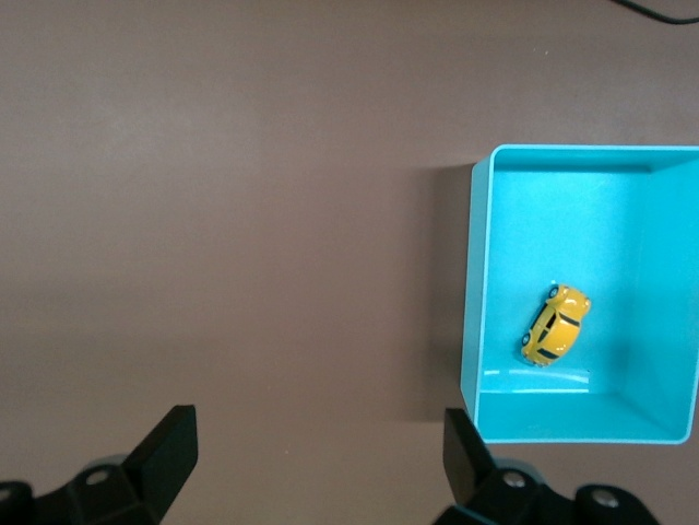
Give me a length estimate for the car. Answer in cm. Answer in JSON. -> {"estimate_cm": 10.6}
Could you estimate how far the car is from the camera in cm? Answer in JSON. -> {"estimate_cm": 51.6}
